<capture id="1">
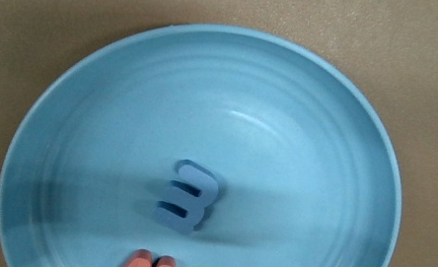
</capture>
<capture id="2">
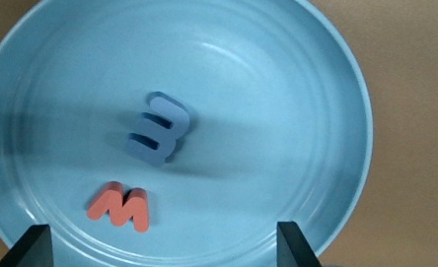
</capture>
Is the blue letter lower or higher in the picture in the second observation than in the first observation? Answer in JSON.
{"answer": "higher"}
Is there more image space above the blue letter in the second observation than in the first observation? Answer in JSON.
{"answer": "no"}
